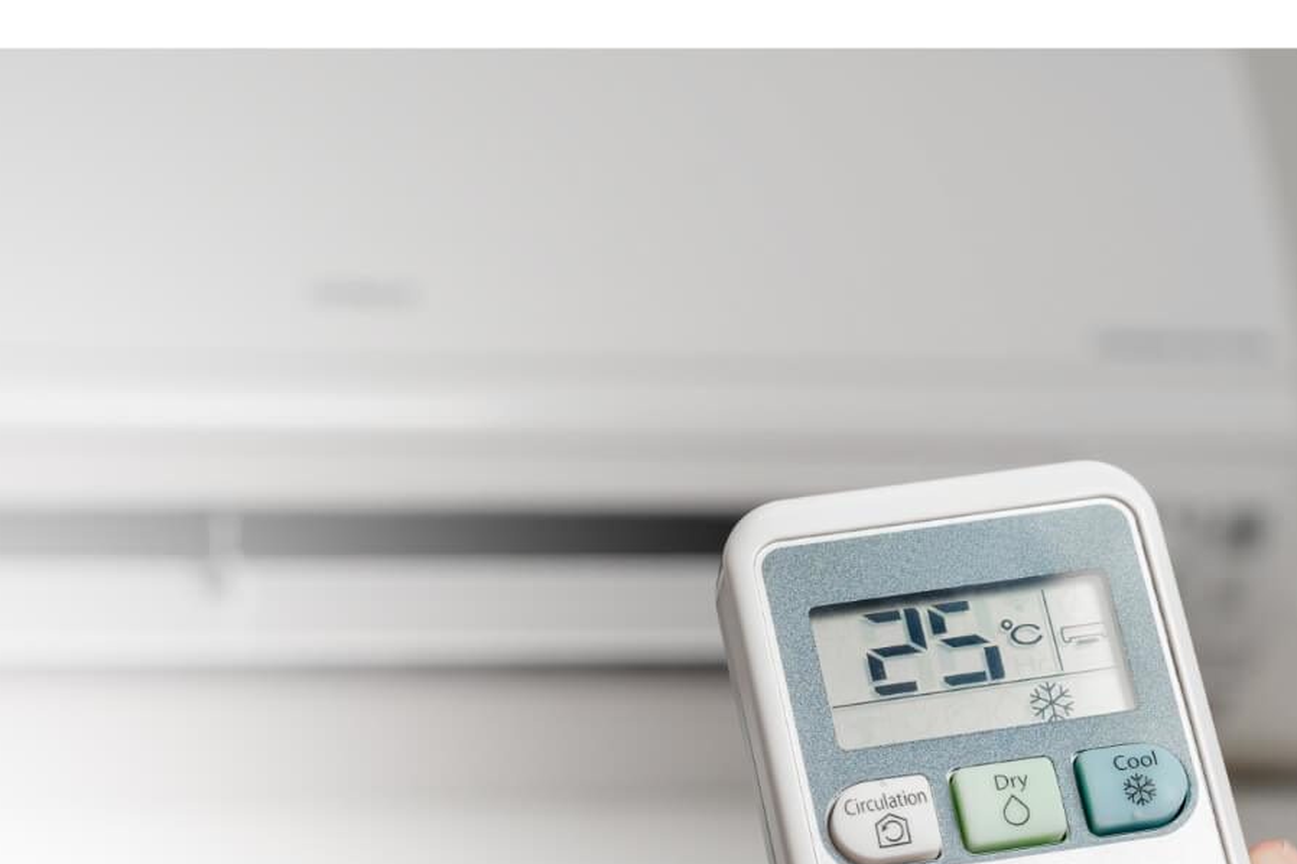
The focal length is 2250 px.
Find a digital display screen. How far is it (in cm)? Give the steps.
Pixel: (971, 658)
Edge pixels: (826, 675), (1121, 642)
Size in pixels = √((1121 − 826)² + (675 − 642)²) = 297 px
True size ≈ 4.0 cm
Distance from the camera = focal length × true size / size in pixels = 2250 × 4.0 / 297 = 30.3 cm
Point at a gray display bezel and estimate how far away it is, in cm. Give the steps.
Pixel: (975, 567)
Edge pixels: (777, 636), (1173, 672)
Size in pixels = √((1173 − 777)² + (672 − 636)²) = 398 px
True size ≈ 5.4 cm
Distance from the camera = focal length × true size / size in pixels = 2250 × 5.4 / 398 = 30.5 cm
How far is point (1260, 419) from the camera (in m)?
0.399
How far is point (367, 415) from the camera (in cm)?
39.4
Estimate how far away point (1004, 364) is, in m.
0.399
